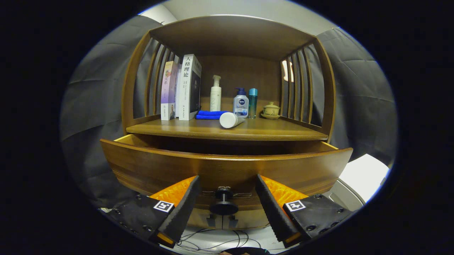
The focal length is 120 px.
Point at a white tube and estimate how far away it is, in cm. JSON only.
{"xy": [231, 119], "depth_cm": 24.9}
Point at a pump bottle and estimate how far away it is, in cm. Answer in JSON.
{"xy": [241, 102], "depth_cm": 43.5}
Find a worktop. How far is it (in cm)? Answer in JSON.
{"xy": [220, 131], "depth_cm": 23.6}
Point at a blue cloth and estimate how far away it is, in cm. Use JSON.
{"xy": [210, 113], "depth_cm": 38.6}
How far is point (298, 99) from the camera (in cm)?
38.5
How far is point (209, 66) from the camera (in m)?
0.49
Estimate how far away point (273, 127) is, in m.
0.31
